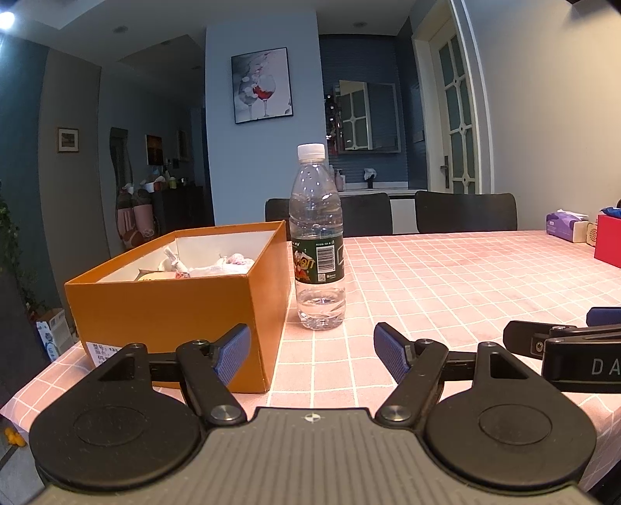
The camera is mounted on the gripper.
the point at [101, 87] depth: 1.79 m.
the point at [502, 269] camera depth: 0.50 m.
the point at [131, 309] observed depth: 0.20 m.
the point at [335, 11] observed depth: 1.71 m.
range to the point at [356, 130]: 2.45 m.
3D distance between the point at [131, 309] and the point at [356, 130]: 2.61 m.
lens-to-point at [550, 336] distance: 0.09 m.
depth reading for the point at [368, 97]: 2.38 m.
